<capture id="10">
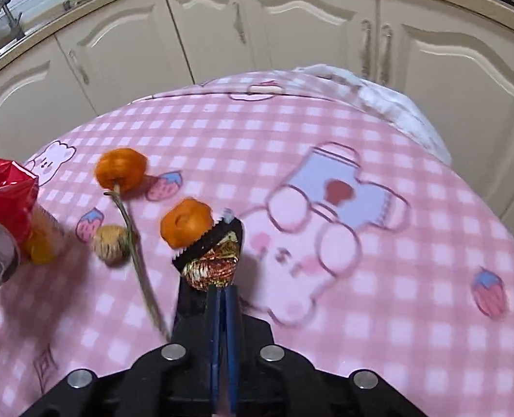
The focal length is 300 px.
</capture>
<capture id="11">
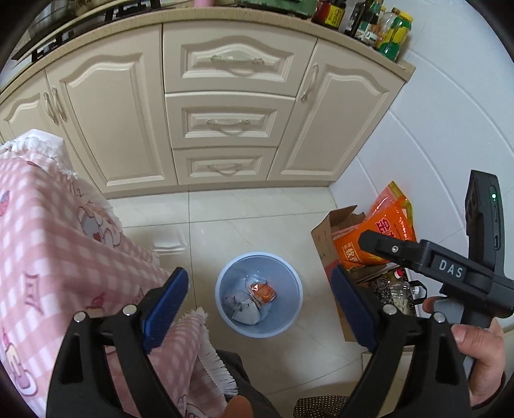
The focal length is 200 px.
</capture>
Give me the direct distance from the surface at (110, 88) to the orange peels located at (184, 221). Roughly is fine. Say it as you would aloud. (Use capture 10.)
Forty inches
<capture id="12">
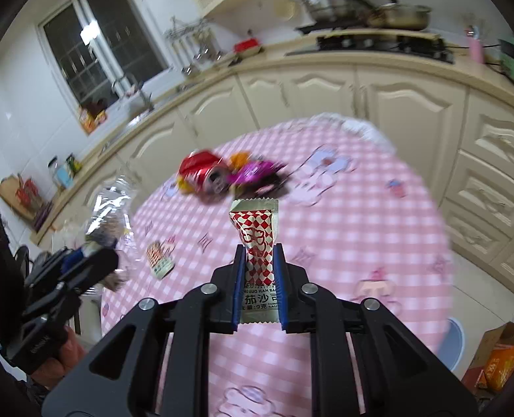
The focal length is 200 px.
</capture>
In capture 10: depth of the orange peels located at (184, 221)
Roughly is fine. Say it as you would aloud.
Seven inches
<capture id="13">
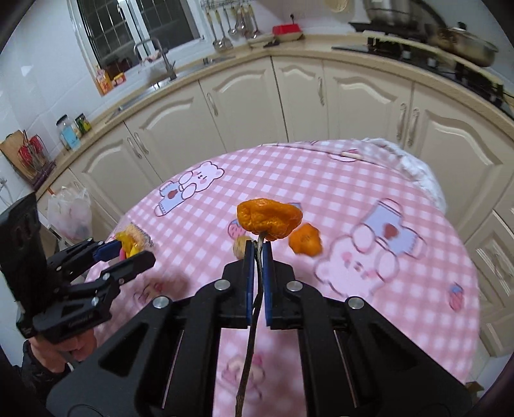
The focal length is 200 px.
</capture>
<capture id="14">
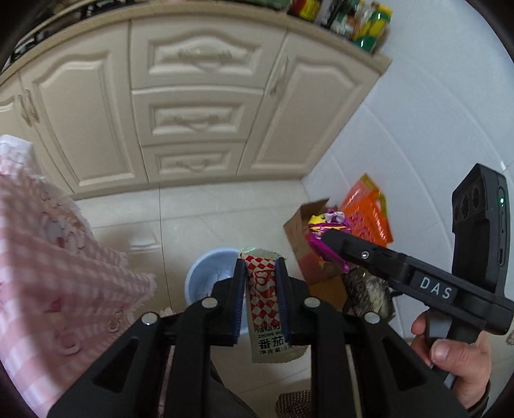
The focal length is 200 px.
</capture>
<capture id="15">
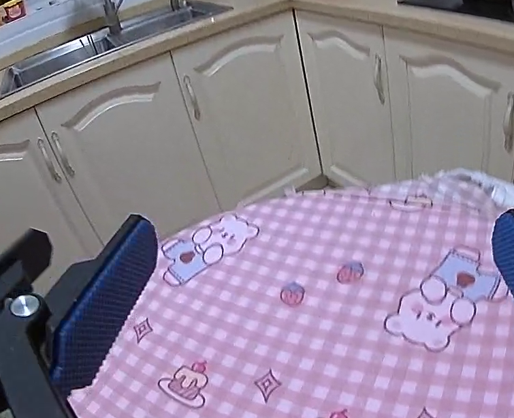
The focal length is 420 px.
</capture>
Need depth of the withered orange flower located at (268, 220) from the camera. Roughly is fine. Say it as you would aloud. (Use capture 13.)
Four inches
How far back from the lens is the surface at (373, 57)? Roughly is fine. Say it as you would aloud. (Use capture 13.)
Eighteen inches
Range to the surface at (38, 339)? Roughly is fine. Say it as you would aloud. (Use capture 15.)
Three inches
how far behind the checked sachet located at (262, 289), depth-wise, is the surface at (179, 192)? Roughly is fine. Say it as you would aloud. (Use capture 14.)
Thirty inches
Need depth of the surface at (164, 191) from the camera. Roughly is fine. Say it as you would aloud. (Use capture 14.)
Thirty-four inches
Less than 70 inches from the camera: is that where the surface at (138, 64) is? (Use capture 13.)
Yep
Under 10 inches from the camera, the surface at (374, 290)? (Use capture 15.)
Nope
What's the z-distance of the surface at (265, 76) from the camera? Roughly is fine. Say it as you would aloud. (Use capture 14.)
Nineteen inches
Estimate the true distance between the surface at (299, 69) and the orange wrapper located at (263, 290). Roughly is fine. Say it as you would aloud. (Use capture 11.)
Thirty inches
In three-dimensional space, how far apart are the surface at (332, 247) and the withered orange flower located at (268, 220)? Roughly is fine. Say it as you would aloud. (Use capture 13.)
Five inches
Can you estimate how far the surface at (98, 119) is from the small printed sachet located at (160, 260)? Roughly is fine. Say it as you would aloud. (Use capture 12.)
Sixty-three inches
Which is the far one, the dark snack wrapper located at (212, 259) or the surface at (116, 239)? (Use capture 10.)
The surface at (116, 239)
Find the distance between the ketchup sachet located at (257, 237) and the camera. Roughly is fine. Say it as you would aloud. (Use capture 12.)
Five inches
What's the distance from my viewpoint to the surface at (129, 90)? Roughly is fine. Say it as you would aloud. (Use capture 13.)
Forty-three inches
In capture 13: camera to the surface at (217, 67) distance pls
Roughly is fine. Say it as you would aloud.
Thirty-three inches
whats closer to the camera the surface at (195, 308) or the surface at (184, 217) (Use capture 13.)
The surface at (195, 308)
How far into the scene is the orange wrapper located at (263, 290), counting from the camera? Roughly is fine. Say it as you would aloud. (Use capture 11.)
Twenty-seven inches
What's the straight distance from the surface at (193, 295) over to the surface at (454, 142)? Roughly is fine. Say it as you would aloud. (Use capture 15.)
Thirty inches
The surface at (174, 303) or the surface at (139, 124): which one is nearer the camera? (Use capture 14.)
The surface at (139, 124)
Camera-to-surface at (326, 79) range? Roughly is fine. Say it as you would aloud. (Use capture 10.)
Thirteen inches
